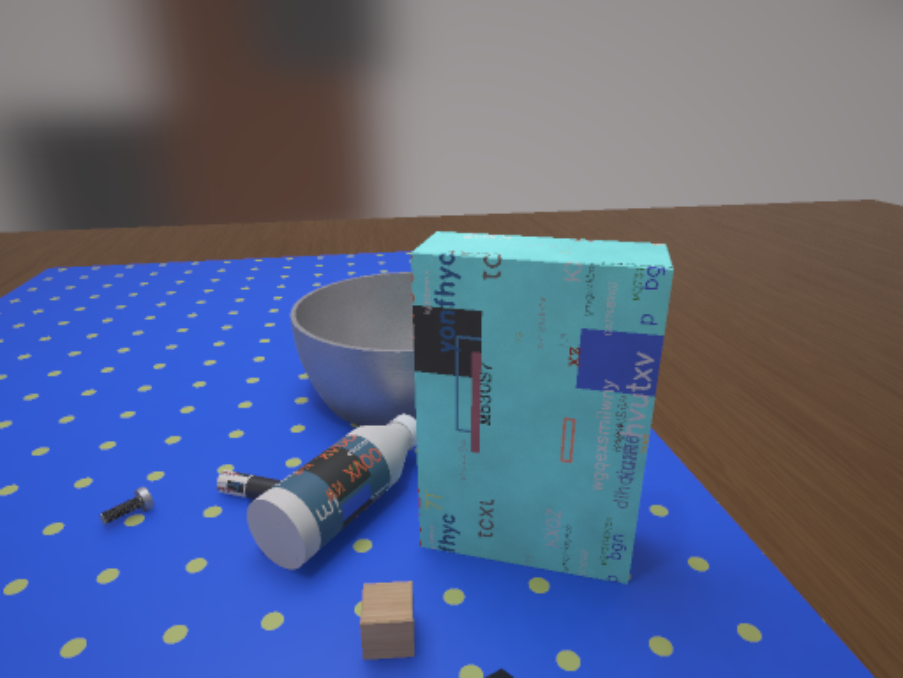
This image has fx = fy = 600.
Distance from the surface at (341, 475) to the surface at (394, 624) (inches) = 4.8 inches
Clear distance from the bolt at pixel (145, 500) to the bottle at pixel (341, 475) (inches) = 4.0 inches
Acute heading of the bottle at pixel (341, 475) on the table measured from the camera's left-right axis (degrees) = 59 deg
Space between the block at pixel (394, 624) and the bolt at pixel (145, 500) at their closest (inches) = 8.1 inches
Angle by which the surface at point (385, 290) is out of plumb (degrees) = 5 deg
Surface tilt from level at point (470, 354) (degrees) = 90 deg
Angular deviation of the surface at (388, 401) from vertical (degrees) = 17 deg
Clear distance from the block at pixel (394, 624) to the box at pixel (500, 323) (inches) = 2.3 inches
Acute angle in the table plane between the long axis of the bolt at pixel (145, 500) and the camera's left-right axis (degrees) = 49 deg
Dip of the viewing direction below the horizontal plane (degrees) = 23 deg
